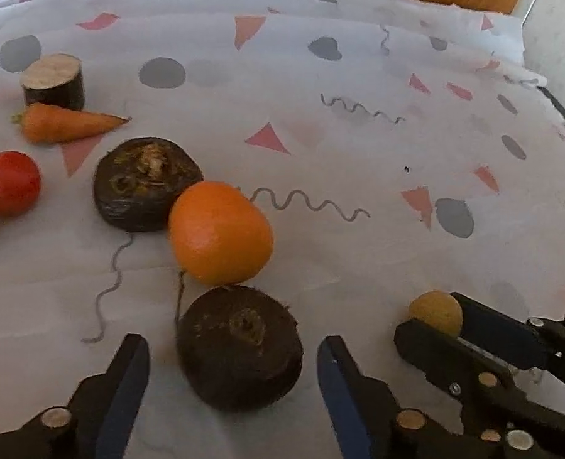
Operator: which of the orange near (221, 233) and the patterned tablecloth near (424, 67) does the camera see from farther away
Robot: the patterned tablecloth
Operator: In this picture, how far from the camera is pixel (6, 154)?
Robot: 134 millimeters
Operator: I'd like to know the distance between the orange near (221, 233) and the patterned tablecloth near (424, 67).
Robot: 315 millimeters
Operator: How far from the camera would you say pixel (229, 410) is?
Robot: 118 millimeters
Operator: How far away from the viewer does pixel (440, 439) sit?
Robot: 70 millimeters
